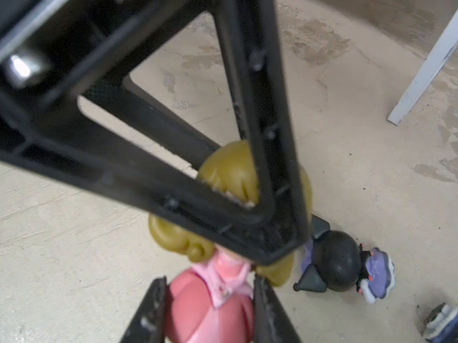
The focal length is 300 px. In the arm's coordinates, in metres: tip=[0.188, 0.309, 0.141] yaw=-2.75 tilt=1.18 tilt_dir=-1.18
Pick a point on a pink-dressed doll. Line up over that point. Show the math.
Pink-dressed doll: at (215, 327)
Going straight down, the gripper lands at: (207, 300)
Error right in the image: about 0.002 m
Error up in the image: about -0.008 m
Image right, in the arm's axes = (cos(yaw), sin(yaw)) = (cos(-2.75), sin(-2.75)) = (-0.924, -0.382)
Image up, in the arm's axes = (-sin(yaw), cos(yaw)) = (0.382, -0.924)
Move = error right * image right + error up * image up = 0.002 * (-0.924, -0.382) + (-0.008) * (0.382, -0.924) = (-0.005, 0.007) m
New position = tip + move = (0.188, 0.309) + (-0.005, 0.007) = (0.183, 0.316) m
Length of the move = sqrt((-0.005)^2 + 0.007^2) = 0.009 m
Lined up before the move (within 0.02 m)? 0.009 < 0.02, so yes
